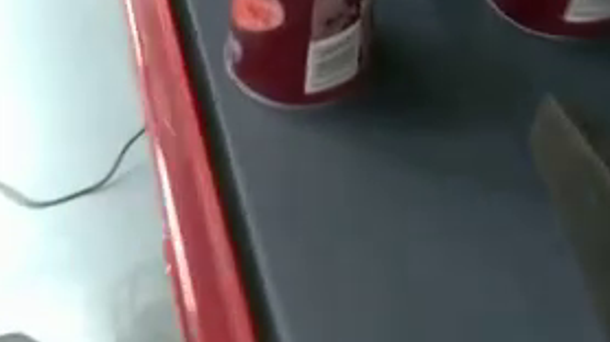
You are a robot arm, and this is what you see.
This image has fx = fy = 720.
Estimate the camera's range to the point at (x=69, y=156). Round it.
141 centimetres.
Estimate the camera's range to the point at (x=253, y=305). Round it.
28 centimetres.
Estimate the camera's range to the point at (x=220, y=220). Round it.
29 centimetres.
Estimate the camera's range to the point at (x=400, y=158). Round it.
31 centimetres.
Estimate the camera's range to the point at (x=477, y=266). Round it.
29 centimetres.
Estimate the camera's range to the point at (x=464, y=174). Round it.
31 centimetres.
